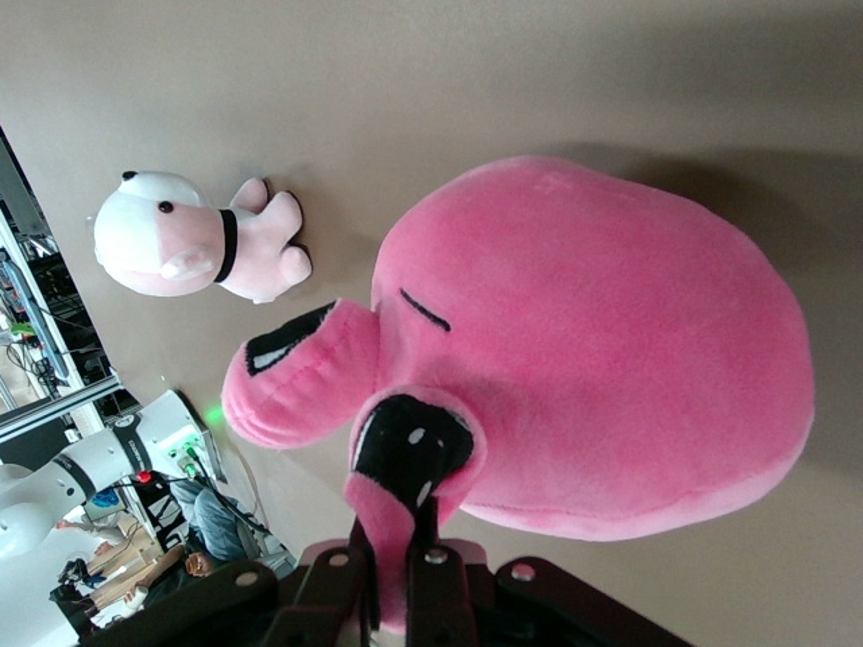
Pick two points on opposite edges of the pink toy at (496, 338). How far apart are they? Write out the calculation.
Real span ≈ 14.8 cm
Opposite edges: (403, 217), (646, 534)
Apparent span = √((646 − 403)² + (534 − 217)²) = 399 px
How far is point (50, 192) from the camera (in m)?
1.28
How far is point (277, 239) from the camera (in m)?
0.52
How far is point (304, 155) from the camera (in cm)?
48.6
